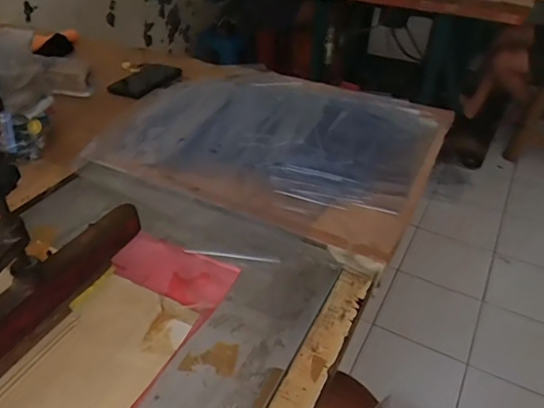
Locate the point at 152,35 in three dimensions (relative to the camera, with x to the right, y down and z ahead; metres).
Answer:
(-0.651, -0.913, 2.481)

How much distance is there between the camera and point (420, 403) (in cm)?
153.1

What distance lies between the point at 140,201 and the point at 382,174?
1.134ft

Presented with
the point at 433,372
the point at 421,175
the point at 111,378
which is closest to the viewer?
the point at 111,378

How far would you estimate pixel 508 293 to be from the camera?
73.68 inches

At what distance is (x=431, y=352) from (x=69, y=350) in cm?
141.5

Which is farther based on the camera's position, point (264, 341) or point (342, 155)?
point (342, 155)

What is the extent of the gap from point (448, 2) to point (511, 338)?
4.682ft

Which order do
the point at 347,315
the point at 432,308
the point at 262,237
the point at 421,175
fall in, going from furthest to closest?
1. the point at 432,308
2. the point at 421,175
3. the point at 262,237
4. the point at 347,315

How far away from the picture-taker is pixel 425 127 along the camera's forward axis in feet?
2.751

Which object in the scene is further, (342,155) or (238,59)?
(238,59)

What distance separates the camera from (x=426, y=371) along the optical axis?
1.562 meters

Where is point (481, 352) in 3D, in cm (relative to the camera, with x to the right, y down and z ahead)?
(69.1, 49.0, 159.5)

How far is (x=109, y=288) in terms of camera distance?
0.487 m

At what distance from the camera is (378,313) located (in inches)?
65.85

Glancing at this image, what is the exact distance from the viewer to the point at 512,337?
5.533 feet

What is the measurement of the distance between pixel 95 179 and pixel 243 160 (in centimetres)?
21.9

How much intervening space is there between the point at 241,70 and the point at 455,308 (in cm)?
125.7

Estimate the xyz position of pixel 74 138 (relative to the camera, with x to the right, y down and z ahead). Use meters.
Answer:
(-0.324, -0.107, 0.740)

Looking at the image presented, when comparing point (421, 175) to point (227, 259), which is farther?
point (421, 175)

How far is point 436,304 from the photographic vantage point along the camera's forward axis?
1796mm

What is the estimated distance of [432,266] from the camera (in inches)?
76.74

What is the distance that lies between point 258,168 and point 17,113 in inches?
14.50
